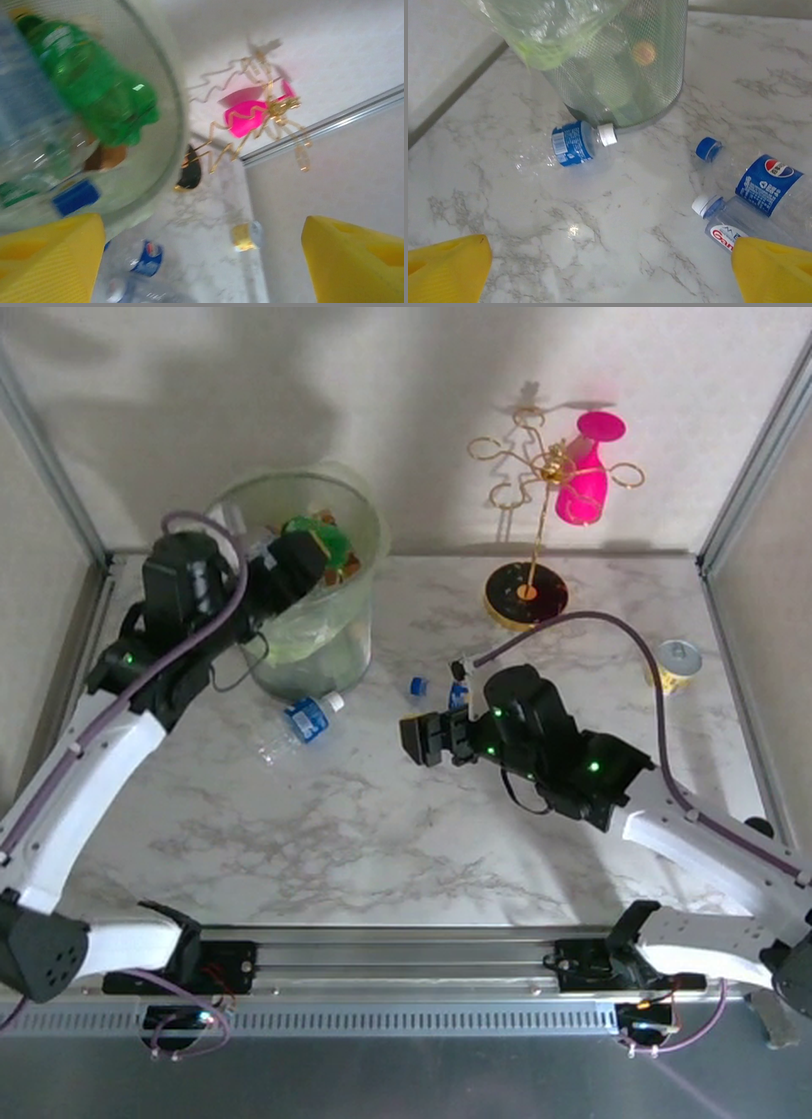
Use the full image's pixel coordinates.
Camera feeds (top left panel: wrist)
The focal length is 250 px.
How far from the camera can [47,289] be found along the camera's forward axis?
0.209 feet

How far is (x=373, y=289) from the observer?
5.8 cm

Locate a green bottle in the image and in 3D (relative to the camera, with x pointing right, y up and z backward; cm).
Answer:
(93, 87), at (-7.9, 4.7, -18.0)

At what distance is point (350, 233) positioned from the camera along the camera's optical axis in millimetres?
76

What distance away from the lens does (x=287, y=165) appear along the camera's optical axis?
0.880 m

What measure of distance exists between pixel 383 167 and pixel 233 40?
54.6cm

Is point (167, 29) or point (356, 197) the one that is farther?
point (356, 197)

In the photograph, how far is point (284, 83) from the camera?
574mm

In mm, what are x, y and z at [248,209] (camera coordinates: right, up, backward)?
(155, -193, -835)

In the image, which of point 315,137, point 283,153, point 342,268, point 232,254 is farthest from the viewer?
point 283,153

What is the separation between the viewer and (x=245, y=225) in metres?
0.700

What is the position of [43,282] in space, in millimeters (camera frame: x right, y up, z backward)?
(-40, -33, -62)

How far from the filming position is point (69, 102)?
18.0cm

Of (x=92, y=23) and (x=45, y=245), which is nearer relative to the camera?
(x=45, y=245)

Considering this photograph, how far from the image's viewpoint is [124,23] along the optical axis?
274 mm

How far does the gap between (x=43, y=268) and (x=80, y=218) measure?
0.081 ft

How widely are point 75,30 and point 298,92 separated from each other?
1.928 ft

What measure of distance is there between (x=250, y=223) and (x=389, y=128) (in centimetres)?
47.2
